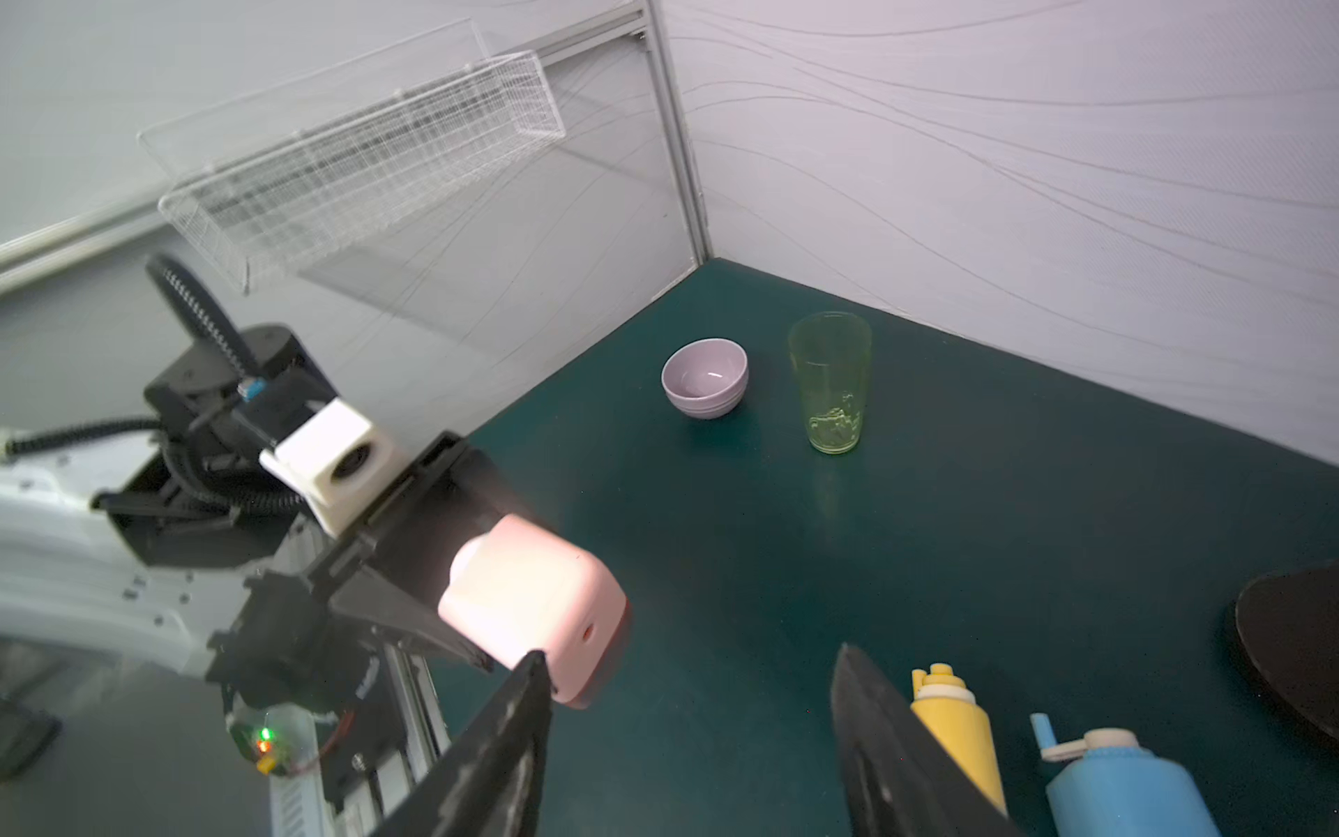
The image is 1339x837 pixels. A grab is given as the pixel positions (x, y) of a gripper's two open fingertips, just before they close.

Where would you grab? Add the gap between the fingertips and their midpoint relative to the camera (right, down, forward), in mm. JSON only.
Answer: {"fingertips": [[786, 363], [875, 358]], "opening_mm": 90, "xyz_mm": [157, -48, 506]}

